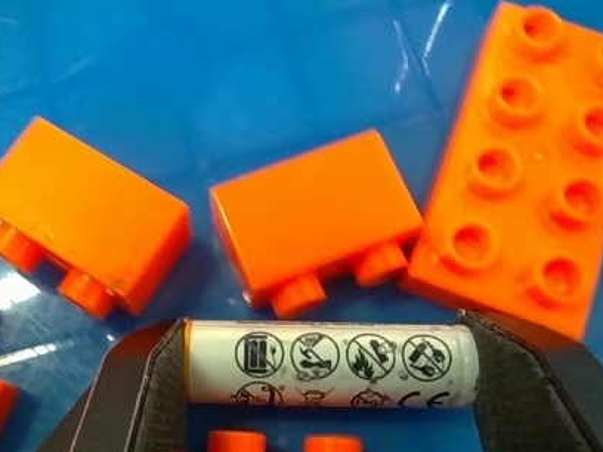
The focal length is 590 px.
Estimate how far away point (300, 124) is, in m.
0.123
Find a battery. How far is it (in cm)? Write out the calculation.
Location: (240, 362)
Endpoints: (331, 404), (333, 323)
Size in pixels = √((333 − 331)² + (404 − 323)²) = 81 px
Actual size ≈ 1.4 cm
Distance from the camera = focal length × actual size ÷ size in pixels = 590 × 1.4 ÷ 81 = 10.2 cm
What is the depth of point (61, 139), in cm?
10.3
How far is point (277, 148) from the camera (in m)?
0.121
